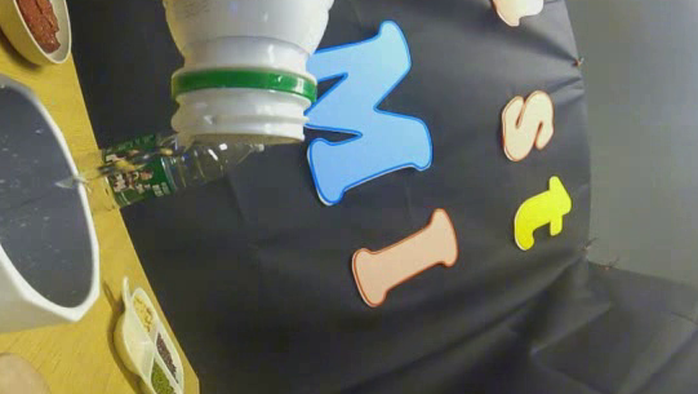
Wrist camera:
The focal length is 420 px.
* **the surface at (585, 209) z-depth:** 117.8 cm
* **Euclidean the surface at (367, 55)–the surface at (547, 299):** 93.1 cm
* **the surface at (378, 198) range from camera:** 84.0 cm
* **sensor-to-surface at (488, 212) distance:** 98.2 cm
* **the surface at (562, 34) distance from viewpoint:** 97.2 cm
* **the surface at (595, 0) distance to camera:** 110.8 cm
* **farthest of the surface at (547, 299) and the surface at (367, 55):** the surface at (547, 299)
